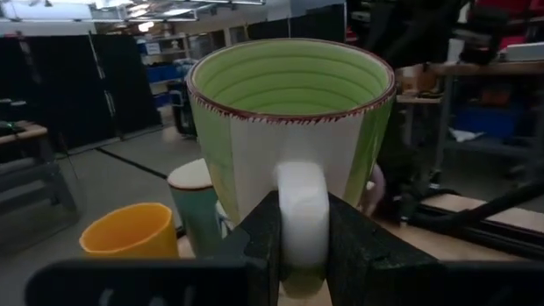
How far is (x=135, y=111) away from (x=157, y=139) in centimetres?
66.1

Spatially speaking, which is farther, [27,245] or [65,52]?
[65,52]

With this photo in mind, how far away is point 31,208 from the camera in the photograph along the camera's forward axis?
2562 millimetres

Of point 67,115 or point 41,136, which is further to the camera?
point 67,115

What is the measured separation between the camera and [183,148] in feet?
13.86

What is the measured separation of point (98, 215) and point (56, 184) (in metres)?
0.47

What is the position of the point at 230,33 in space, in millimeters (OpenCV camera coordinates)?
(-801, -2297, 5499)

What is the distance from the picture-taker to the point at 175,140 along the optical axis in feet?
15.08

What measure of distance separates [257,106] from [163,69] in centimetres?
578.7

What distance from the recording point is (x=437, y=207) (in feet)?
2.22

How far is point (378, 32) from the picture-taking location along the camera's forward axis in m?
0.34

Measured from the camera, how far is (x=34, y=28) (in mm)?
4006

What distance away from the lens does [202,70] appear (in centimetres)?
12.8

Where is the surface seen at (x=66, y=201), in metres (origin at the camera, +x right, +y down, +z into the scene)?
(-1.900, 0.446, 2.628)

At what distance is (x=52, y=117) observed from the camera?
3982 mm

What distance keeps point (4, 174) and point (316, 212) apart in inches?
123.41

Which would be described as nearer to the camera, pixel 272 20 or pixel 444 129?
pixel 444 129
